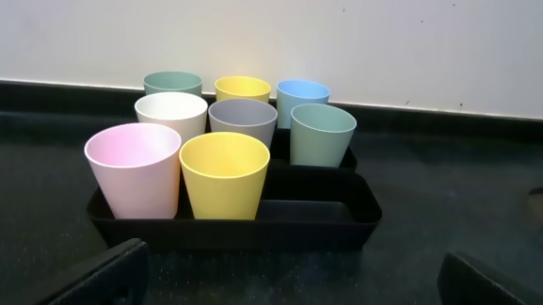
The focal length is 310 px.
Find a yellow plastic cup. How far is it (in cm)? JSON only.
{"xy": [225, 156], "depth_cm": 31.4}
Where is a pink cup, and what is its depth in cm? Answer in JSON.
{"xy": [131, 152], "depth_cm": 30.0}
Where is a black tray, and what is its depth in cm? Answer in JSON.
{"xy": [319, 211], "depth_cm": 35.1}
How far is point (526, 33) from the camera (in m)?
0.475
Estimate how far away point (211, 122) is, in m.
0.347
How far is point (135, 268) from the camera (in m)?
0.091
